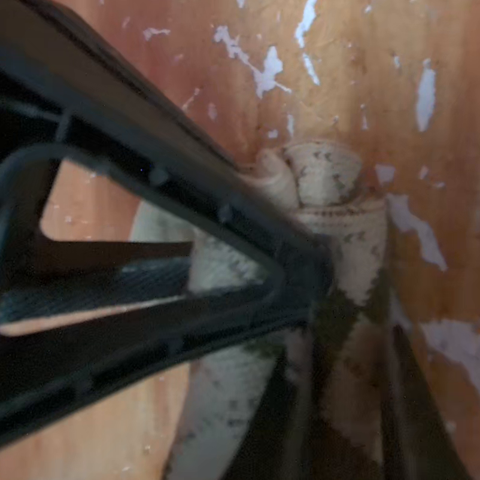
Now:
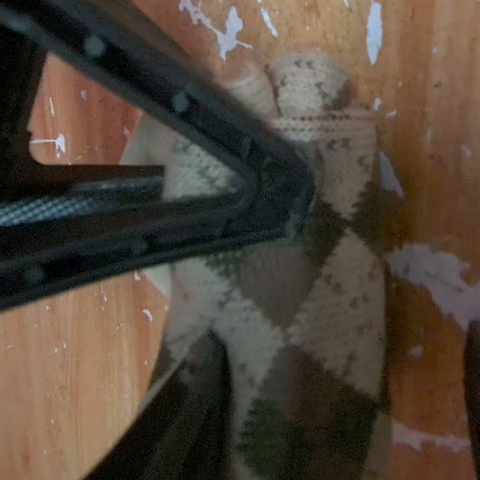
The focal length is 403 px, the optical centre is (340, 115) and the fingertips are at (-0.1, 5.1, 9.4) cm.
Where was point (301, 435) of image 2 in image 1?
out of view
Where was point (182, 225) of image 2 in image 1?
[217, 321]
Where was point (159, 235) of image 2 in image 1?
[195, 331]
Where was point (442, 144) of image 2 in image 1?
out of view
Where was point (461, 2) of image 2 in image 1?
out of view
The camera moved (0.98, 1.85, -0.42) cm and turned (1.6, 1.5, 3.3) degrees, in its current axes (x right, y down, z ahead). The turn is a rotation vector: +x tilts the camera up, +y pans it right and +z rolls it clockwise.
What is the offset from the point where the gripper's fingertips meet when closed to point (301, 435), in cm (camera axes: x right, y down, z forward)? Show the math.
Same point in image 1: out of view, so can't triangulate
Depth ~ 8.2 cm
Right of the camera ~ -0.8 cm
Down from the camera ~ 6.1 cm
Offset = (right, down, depth) - fingertips = (-0.8, 6.1, 8.2) - (-0.1, 5.1, 9.4) = (-0.7, 1.0, -1.2) cm
Is that point where the fingertips would close? yes
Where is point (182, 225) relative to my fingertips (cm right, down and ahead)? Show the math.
Same point in image 1: (217, 321)
Lens distortion: small
With the camera's turn undone = (217, 321) rotated by (-1.6, -1.5, -3.3) degrees = (216, 344)
Parallax in y = 344 - 225 = 119 px
Pixels from centre = 344 - 115 = 229 px
Depth = (focal length * move down - pixels from centre * move ahead) / parallax = (403 * 1.85 - 229 * (-0.42)) / 119 = (745.55 - (-96.18)) / 119 = 841.73 / 119 = 7.1 cm
Right of the camera = (x - centre x) * depth / focal length = (182 - 340) * 7.1 / 403 = -2.8 cm
Down from the camera = (y - centre y) * depth / focal length = (225 - 115) * 7.1 / 403 = 1.9 cm
Offset = (right, down, depth) - fingertips = (-2.8, 1.9, 7.1) - (-0.1, 5.1, 9.4) = (-2.7, -3.2, -2.3) cm
Is that point where the fingertips would close? no
